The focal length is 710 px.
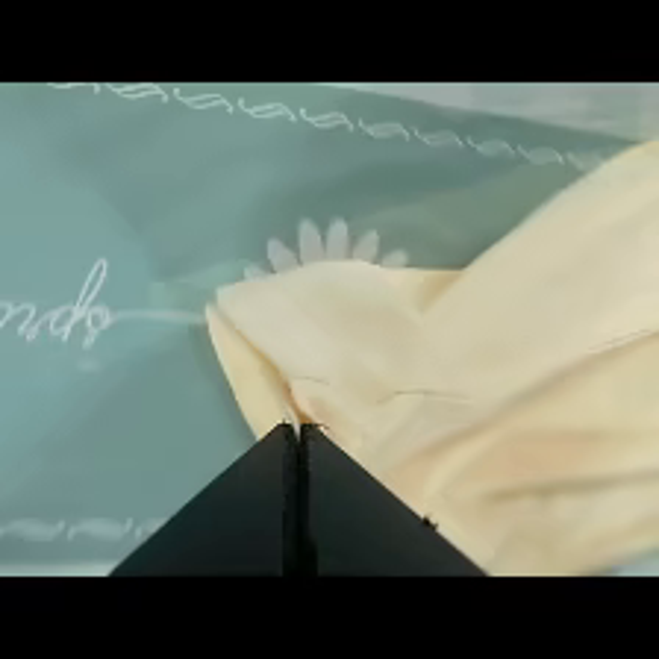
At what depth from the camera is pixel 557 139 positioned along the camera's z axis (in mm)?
437

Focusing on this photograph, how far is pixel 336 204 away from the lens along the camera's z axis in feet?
1.320

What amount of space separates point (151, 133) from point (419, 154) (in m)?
0.153

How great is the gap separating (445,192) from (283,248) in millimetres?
105

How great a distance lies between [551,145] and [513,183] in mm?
36

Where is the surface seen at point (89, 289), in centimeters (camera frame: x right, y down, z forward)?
(-11.3, -2.7, 37.0)

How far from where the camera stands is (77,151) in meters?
0.364

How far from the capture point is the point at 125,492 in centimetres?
38.2

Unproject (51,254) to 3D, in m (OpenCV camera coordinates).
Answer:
(-0.131, -0.045, 0.363)

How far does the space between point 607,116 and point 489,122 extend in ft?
0.272

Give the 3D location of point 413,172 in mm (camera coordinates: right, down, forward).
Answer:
(62, -99, 414)

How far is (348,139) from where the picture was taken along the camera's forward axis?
402 millimetres

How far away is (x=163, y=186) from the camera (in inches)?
14.82

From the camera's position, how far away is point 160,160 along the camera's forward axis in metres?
0.375

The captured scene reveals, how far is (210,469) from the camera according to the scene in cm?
39.3

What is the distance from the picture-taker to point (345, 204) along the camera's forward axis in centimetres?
40.4

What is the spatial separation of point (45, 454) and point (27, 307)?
3.04 inches

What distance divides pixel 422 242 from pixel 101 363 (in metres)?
0.195
